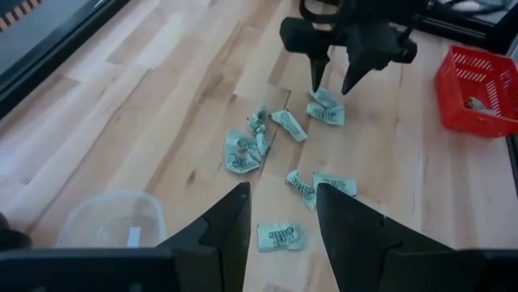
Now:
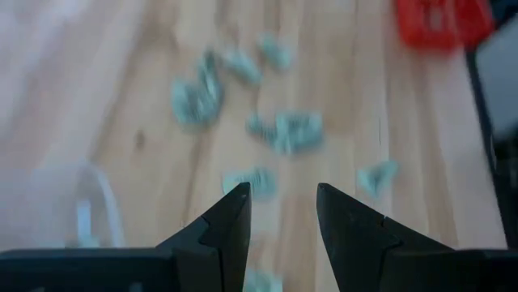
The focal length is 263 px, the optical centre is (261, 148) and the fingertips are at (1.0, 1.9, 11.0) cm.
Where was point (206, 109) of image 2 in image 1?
[253, 159]
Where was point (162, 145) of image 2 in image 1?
[209, 186]
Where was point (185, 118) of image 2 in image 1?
[233, 165]
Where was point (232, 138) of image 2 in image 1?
[272, 188]
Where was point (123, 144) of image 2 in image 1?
[177, 180]
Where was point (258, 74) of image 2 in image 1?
[302, 136]
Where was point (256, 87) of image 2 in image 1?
[300, 146]
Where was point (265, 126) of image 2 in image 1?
[303, 181]
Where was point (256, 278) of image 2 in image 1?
out of view
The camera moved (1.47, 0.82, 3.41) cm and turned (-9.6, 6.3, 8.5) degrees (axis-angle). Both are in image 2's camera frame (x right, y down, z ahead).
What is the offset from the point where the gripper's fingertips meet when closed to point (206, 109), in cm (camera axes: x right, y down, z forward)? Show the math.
In image 1: (253, 159)
Lens distortion: small
Corrected for the turn = (253, 159) rotated by (9.6, -6.3, -8.5) degrees = (222, 118)
Shift in x = 222 − 206 = 16 px
Pixels from centre = 222 − 261 = -39 px
Depth = (focal length × move right − pixels from centre × move ahead) / shift = (263 × 1.47 − (-39) × 3.41) / 16 = (386.61 − (-132.99)) / 16 = 519.6 / 16 = 32.5 cm
Right of the camera = (x − centre x) × depth / focal length = (206 − 261) × 32.5 / 263 = -6.8 cm
Down from the camera = (y − centre y) × depth / focal length = (109 − 148) × 32.5 / 263 = -4.8 cm
From the fingertips = (right, down, depth) − fingertips = (-6.8, -4.8, 32.5) − (1.0, 1.9, 11.0) = (-7.8, -6.7, 21.5) cm
If I closed now, would that point be between the fingertips? no
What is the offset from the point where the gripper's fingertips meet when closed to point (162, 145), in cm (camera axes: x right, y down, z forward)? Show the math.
In image 1: (209, 186)
Lens distortion: small, but the shift is too small to rely on once the turn is undone
Depth by eye ≈ 30.2 cm
Right of the camera = (x − centre x) × depth / focal length = (162 − 261) × 30.2 / 263 = -11.4 cm
Down from the camera = (y − centre y) × depth / focal length = (145 − 148) × 30.2 / 263 = -0.3 cm
From the fingertips = (right, down, depth) − fingertips = (-11.4, -0.3, 30.2) − (1.0, 1.9, 11.0) = (-12.4, -2.2, 19.2) cm
If I closed now, would that point be between the fingertips? no
